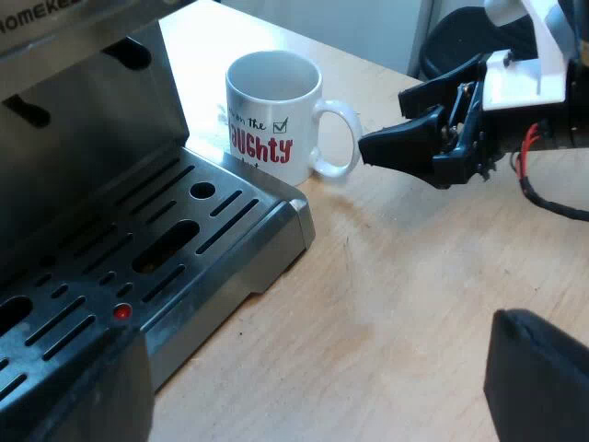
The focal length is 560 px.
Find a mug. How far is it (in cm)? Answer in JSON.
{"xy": [273, 115], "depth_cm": 44.1}
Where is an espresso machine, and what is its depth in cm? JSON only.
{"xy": [92, 120], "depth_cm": 37.1}
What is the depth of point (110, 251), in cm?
37.2
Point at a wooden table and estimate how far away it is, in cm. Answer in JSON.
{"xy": [396, 304], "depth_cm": 42.4}
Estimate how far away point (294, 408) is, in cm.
36.2
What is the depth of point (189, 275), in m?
0.360
